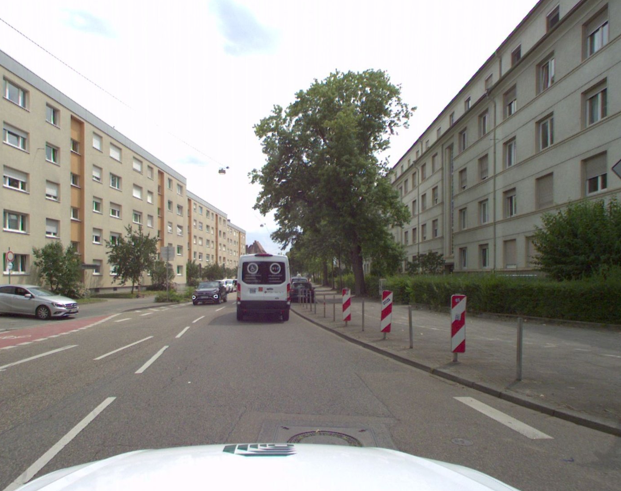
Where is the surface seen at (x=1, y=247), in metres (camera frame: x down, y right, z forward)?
(0.08, -19.32, 24.85)

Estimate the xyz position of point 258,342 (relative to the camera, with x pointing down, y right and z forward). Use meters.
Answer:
(2.35, -1.31, 10.43)

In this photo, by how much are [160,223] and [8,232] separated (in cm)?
2678

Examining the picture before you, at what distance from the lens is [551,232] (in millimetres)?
16021

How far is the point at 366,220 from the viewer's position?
3164 cm

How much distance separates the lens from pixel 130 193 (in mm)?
43453

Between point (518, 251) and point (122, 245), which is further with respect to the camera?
point (122, 245)

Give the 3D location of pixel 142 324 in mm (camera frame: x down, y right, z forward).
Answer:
(2829, -6173, 14984)

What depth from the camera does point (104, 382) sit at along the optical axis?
6.05 meters

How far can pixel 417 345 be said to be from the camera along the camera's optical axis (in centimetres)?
1048

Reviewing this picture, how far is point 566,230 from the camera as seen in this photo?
15009mm

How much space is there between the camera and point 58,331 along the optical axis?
1291 centimetres

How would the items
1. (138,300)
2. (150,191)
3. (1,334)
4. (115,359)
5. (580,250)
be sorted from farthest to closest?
(150,191)
(138,300)
(580,250)
(1,334)
(115,359)

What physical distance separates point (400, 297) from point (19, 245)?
24.2m

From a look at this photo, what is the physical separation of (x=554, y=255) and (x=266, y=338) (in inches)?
389

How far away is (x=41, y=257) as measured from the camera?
27.4 meters

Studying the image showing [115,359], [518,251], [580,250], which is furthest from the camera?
[518,251]

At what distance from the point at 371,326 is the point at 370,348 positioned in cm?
351

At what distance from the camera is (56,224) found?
30884 millimetres

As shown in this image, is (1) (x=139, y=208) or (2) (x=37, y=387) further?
(1) (x=139, y=208)

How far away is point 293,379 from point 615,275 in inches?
395

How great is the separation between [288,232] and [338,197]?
43.7 m

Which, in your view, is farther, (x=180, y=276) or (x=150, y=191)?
(x=180, y=276)
